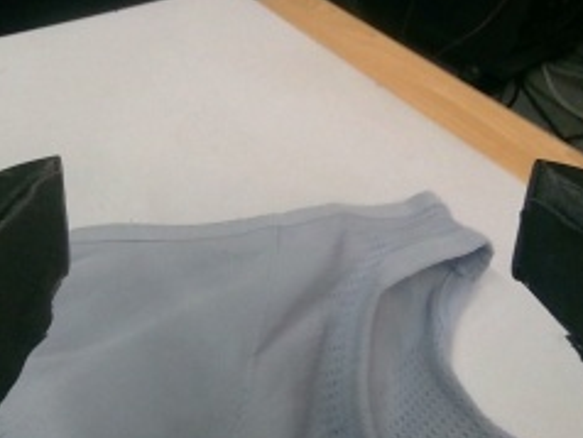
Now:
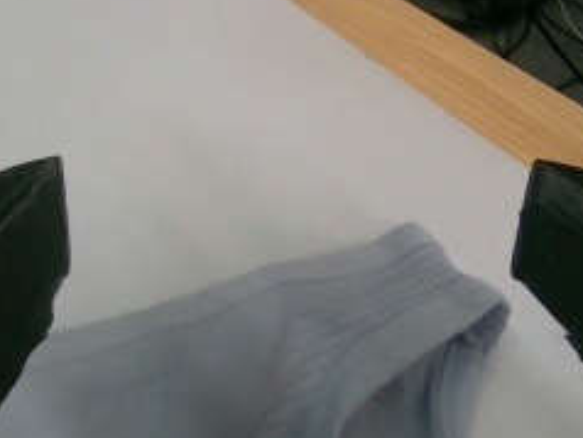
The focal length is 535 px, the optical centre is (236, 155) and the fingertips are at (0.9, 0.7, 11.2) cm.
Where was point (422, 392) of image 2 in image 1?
[426, 302]
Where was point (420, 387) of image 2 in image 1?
[424, 299]
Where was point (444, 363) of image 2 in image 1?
[442, 285]
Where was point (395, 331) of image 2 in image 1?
[406, 251]
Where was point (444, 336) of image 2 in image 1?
[441, 255]
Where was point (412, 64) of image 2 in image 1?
[412, 95]
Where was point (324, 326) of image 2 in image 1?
[369, 243]
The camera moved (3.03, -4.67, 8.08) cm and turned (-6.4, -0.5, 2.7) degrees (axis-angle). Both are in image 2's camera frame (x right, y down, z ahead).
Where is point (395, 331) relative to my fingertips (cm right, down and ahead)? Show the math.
Match in image 1: (406, 251)
Lens distortion: small
Without the rotation = (406, 251) rotated by (6.4, 0.5, -2.7) degrees = (412, 182)
Disparity in y = 182 − 331 = -149 px
Pixels from centre = 182 − 155 = 27 px
Depth = (focal length × move down − pixels from centre × move ahead) / disparity = (535 × (-4.67) − 27 × 8.08) / (-149) = (-2498.45 − 218.16) / (-149) = -2716.61 / (-149) = 18.2 cm
Right of the camera = (x − centre x) × depth / focal length = (395 − 236) × 18.2 / 535 = 5.4 cm
Down from the camera = (y − centre y) × depth / focal length = (331 − 155) × 18.2 / 535 = 6.0 cm
From the fingertips = (right, down, depth) − fingertips = (5.4, 6.0, 18.2) − (0.9, 0.7, 11.2) = (4.5, 5.3, 7.0) cm
Would the fingertips close on that exact spot? no
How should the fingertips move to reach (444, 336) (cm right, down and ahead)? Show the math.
Match in image 1: (441, 255)
Lens distortion: small
Without the rotation = (441, 255) rotated by (6.4, 0.5, -2.7) degrees = (447, 185)
Disparity in y = 185 − 336 = -151 px
Pixels from centre = 185 − 155 = 30 px
Depth = (focal length × move down − pixels from centre × move ahead) / disparity = (535 × (-4.67) − 30 × 8.08) / (-151) = (-2498.45 − 242.4) / (-151) = -2740.85 / (-151) = 18.2 cm
Right of the camera = (x − centre x) × depth / focal length = (444 − 236) × 18.2 / 535 = 7.1 cm
Down from the camera = (y − centre y) × depth / focal length = (336 − 155) × 18.2 / 535 = 6.2 cm
From the fingertips = (right, down, depth) − fingertips = (7.1, 6.2, 18.2) − (0.9, 0.7, 11.2) = (6.2, 5.5, 7.0) cm
Would the fingertips close on that exact spot? no
